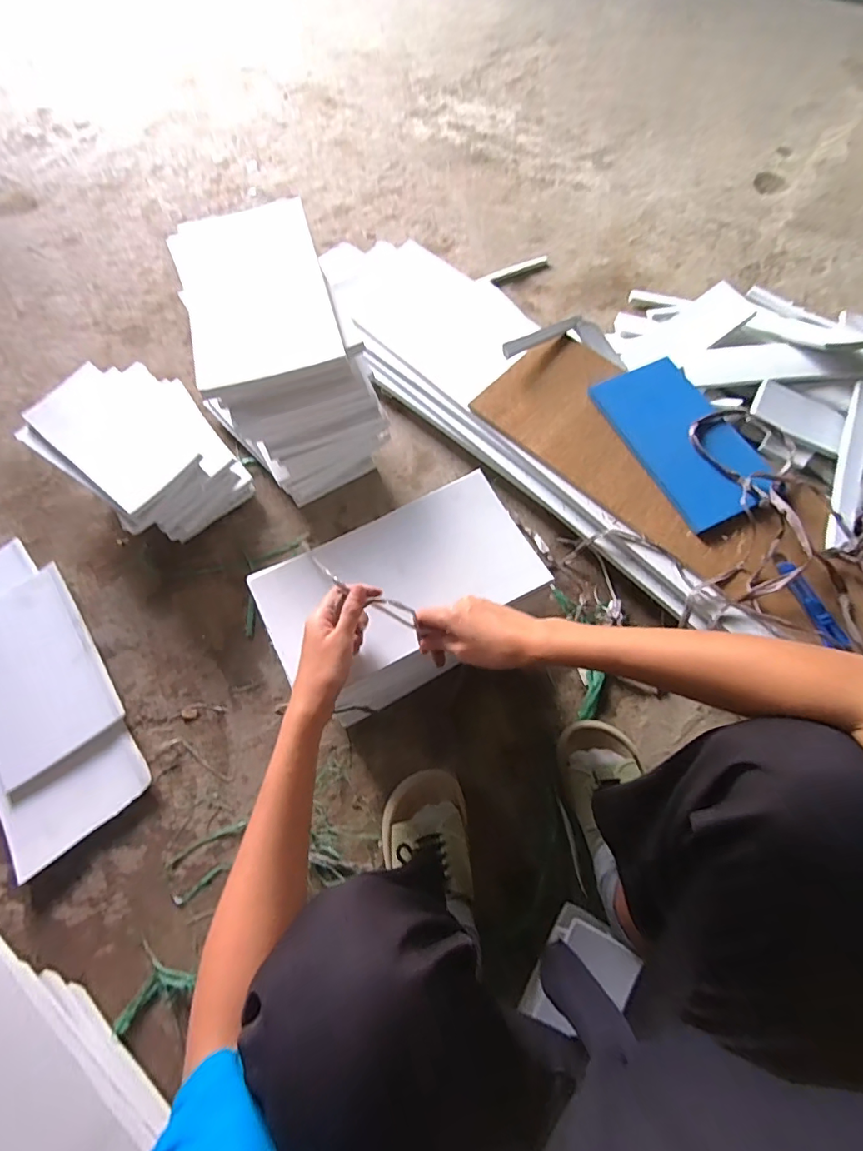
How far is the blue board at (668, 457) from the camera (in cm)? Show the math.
Edge pixels: (629, 371), (741, 516)
Actual size ≈ 27.6 cm
Size in pixels = sqrt((741 - 629)^2 + (516 - 371)^2) = 183 px
Focal length ≈ 480 px
Distance from the camera = focal length * actual size / size in pixels = 480 * 27.6 / 183 = 72.4 cm
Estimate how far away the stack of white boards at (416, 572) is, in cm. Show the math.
Edge pixels: (278, 659), (530, 543)
Actual size ≈ 33.8 cm
Size in pixels = sqrt((530 - 278)^2 + (659 - 543)^2) = 277 px
Distance from the camera = focal length * actual size / size in pixels = 480 * 33.8 / 277 = 58.6 cm
